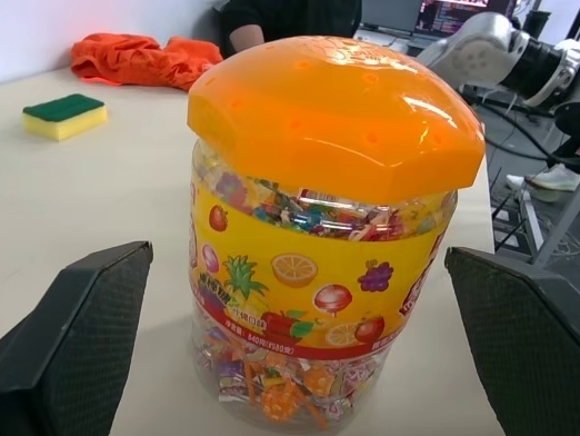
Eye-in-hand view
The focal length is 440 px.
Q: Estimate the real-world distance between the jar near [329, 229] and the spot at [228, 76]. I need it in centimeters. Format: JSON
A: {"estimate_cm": 7.0}
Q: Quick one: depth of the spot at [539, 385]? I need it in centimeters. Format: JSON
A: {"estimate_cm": 7.0}
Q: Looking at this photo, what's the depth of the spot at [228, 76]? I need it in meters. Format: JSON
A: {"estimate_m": 0.169}
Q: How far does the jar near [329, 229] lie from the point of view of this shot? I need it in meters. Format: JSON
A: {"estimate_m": 0.161}
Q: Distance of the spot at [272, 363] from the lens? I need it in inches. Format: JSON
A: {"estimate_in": 7.9}
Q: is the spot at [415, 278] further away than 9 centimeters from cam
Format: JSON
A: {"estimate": true}
